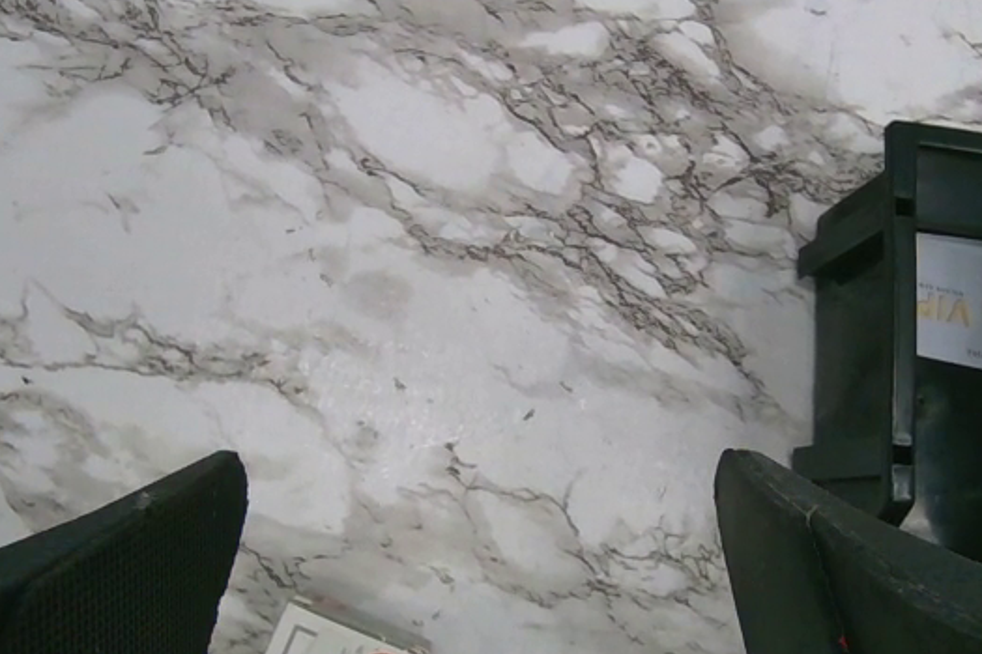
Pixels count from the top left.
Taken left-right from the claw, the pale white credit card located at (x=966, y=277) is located 21.4 cm to the right.
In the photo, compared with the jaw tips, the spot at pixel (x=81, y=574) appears lower.
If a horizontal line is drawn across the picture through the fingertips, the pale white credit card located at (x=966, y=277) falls above it.
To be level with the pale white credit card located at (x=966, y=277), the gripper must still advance 18.6 cm.
